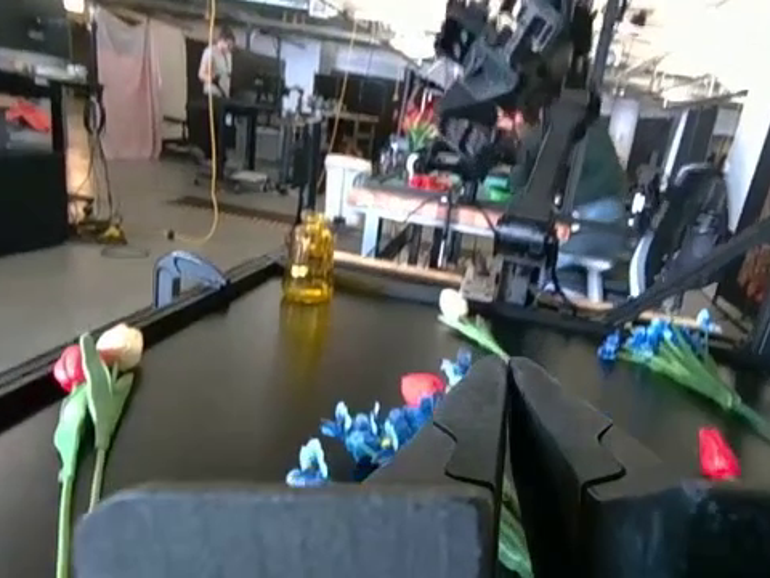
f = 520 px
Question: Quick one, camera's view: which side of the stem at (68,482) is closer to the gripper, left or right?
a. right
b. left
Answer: a.

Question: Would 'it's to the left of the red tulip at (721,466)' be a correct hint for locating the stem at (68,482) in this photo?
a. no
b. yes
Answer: b.

